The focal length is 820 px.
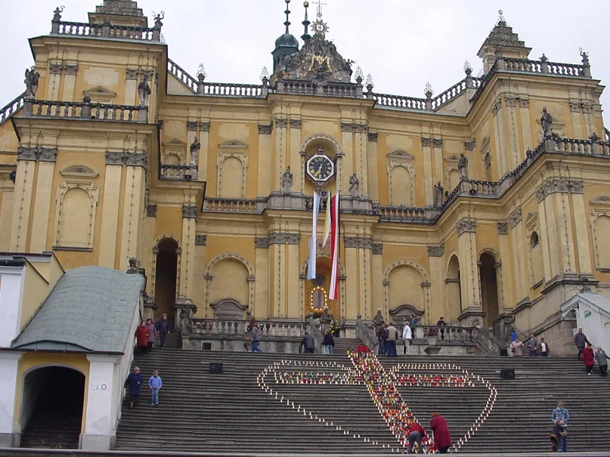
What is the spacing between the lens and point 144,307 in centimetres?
3470

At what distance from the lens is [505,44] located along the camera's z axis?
4828 cm

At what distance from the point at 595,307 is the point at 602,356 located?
2.58 metres

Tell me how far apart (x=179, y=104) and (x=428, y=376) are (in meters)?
24.0

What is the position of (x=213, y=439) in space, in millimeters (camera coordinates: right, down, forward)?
(-2310, 5327, 20680)

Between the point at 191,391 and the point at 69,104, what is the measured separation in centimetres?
1578

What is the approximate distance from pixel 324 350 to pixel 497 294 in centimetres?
1489

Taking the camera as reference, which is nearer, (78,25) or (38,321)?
(38,321)

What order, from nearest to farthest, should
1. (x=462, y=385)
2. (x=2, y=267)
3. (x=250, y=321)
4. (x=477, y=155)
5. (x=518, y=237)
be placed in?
(x=2, y=267) < (x=462, y=385) < (x=250, y=321) < (x=518, y=237) < (x=477, y=155)

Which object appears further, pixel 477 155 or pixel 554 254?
pixel 477 155

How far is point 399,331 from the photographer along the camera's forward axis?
38.7 meters

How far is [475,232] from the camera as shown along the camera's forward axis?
40447 millimetres

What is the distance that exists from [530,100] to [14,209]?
25.7 metres

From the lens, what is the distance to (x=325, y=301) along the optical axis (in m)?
41.6

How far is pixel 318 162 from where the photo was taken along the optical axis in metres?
44.0

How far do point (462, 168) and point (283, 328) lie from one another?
14.0 m

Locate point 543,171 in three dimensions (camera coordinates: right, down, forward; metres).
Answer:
(10.61, -2.52, 36.18)

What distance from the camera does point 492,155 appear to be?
4301 cm

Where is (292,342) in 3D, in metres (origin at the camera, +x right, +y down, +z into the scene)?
(-0.48, 4.52, 32.36)

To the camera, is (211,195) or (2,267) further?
(211,195)

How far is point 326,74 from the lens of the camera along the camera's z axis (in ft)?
149

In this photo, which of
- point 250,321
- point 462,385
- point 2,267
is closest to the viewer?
point 2,267

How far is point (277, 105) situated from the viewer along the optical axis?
43987mm
